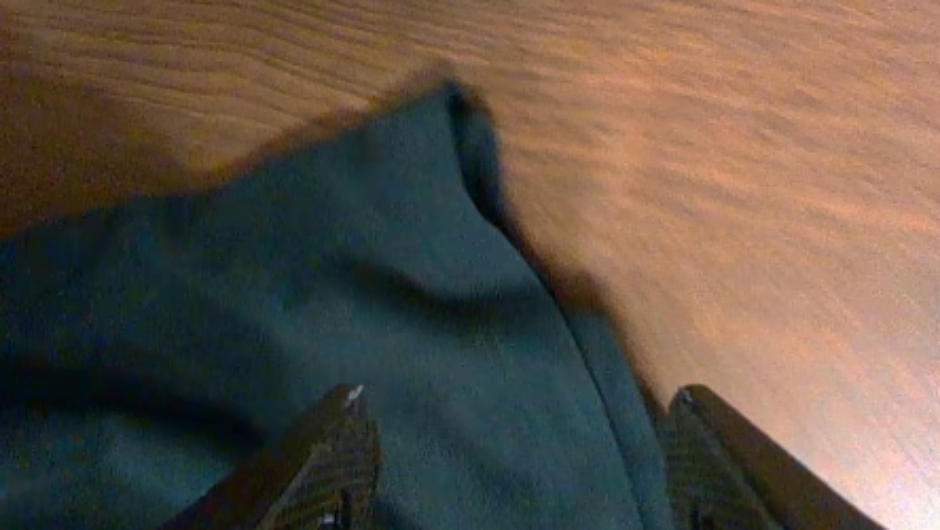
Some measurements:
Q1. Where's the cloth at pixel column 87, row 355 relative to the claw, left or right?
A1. left

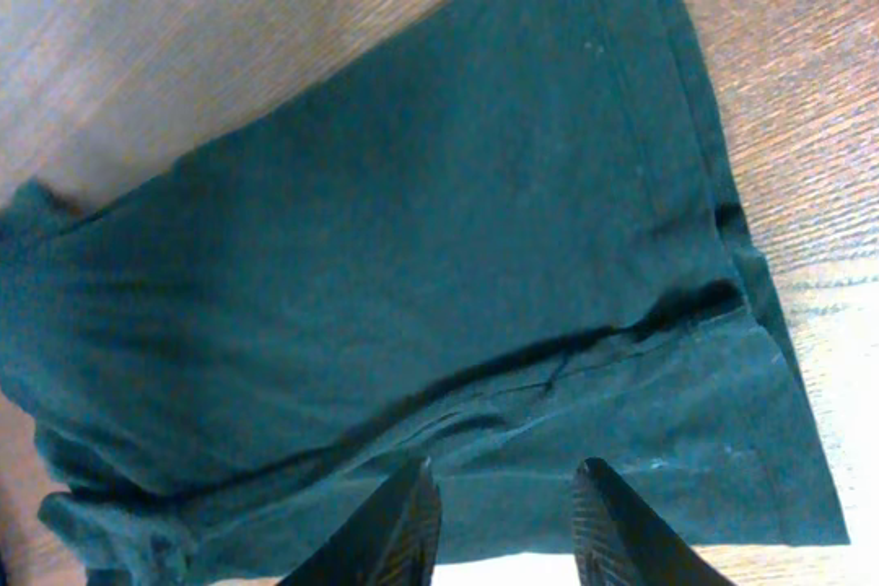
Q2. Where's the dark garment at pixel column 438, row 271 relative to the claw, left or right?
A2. left

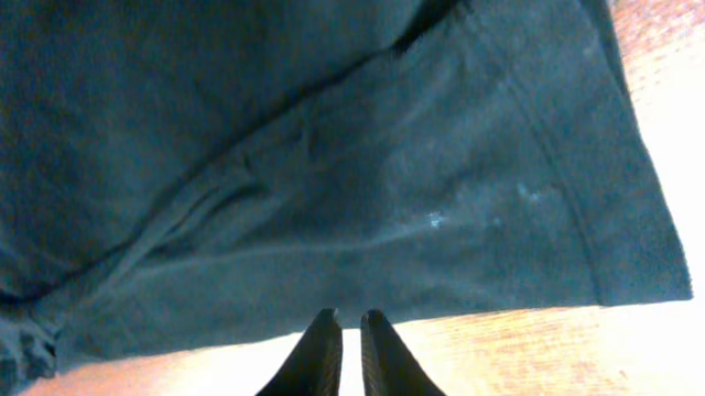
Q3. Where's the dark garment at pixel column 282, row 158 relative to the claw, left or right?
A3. left

